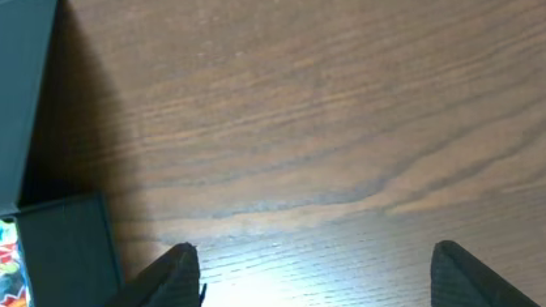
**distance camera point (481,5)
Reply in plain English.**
In camera coordinates, point (481,5) has a depth of 26.5 centimeters.

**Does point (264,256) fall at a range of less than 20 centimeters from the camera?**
Nope

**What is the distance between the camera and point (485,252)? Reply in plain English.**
Point (485,252) sits 27.7 centimeters from the camera.

